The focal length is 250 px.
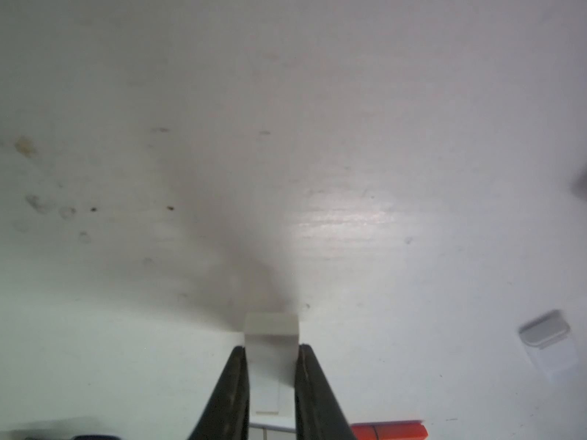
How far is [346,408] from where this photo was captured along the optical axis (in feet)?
0.511

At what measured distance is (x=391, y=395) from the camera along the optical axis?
154 mm

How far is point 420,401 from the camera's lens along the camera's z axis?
0.164 metres

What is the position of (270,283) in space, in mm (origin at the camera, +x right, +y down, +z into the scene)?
(-9, 22, 91)

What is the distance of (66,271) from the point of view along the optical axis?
0.075 metres

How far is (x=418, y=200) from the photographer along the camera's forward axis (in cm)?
7.9

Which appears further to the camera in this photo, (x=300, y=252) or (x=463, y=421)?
(x=463, y=421)

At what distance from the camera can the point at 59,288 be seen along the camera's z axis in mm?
78

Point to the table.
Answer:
[117,114]

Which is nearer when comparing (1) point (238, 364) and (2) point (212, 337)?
(1) point (238, 364)

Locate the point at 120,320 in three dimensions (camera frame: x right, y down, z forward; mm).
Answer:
(-66, 36, 90)

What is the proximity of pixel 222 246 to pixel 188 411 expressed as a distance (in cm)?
11.1

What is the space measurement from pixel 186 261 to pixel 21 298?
0.059 m

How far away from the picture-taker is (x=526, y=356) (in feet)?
0.483

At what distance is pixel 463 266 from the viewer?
0.098m

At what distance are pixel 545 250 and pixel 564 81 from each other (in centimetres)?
6.1

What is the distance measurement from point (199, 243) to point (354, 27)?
67 mm

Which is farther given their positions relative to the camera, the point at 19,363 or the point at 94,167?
the point at 19,363
